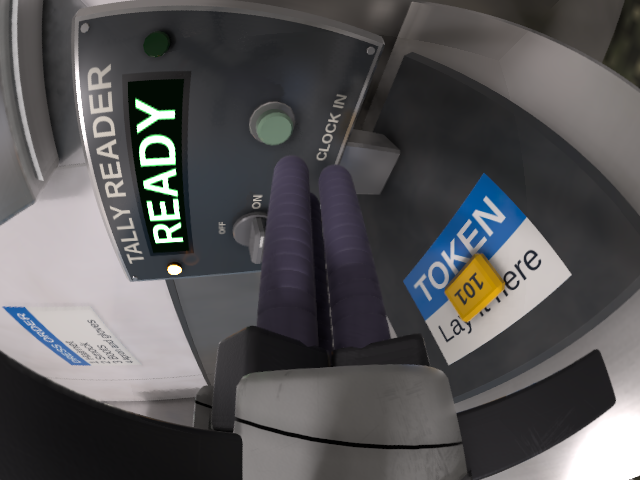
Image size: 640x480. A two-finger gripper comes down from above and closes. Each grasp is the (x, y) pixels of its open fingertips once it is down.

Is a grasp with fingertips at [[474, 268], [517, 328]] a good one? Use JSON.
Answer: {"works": false, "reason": "finger_hits_object"}

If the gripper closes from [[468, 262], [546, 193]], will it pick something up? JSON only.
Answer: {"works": false, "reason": "finger_hits_object"}

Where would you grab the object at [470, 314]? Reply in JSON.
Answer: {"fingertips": [[455, 259], [496, 316]]}

